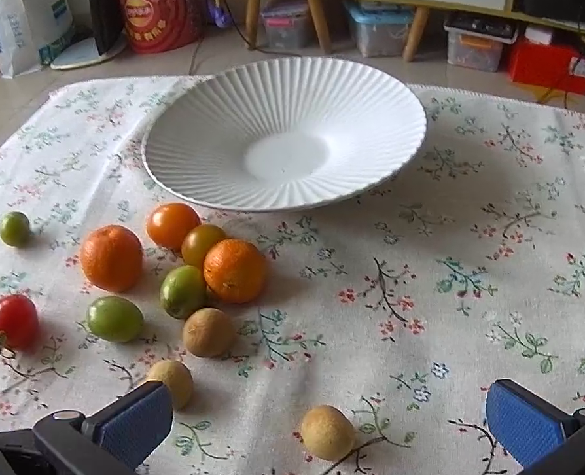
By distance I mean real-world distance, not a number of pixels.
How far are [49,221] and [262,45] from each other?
111.7 cm

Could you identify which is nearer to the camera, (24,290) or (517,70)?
(24,290)

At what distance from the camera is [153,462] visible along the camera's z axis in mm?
225

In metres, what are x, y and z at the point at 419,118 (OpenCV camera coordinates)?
(0.093, -0.089, 0.344)

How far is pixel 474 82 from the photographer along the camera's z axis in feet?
3.785

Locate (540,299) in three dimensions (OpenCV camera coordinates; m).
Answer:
(0.156, 0.038, 0.276)

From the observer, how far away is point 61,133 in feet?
1.539

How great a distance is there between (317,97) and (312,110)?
1.4 centimetres

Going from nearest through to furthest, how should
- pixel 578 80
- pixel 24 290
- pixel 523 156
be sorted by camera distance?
pixel 24 290, pixel 523 156, pixel 578 80

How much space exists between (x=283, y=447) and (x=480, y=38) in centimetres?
120.3

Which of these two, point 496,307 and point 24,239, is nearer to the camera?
point 496,307

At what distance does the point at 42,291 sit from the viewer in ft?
1.035

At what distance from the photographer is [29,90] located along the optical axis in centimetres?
138.1

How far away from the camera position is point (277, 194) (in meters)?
0.325

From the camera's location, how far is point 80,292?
31.2cm

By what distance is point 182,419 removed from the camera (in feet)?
0.799

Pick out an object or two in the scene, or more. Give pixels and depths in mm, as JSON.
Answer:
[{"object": "ribbed white ceramic plate", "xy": [291, 141], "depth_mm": 399}, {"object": "floral tablecloth", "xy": [563, 285], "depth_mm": 284}]

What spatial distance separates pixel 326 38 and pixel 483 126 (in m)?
0.968
